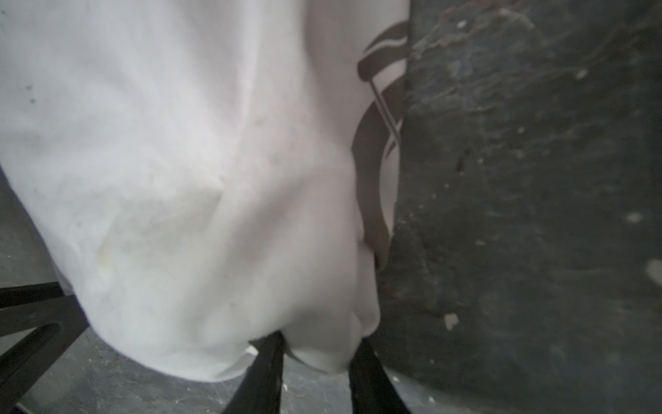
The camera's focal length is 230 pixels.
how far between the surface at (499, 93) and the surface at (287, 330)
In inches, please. About 3.6 inches.
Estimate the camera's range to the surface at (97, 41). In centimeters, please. About 6.2 centimeters.
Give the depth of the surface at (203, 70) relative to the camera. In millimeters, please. About 54 millimeters.
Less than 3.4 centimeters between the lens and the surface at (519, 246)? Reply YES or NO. NO.
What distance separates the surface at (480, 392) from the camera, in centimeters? About 8.2 centimeters.
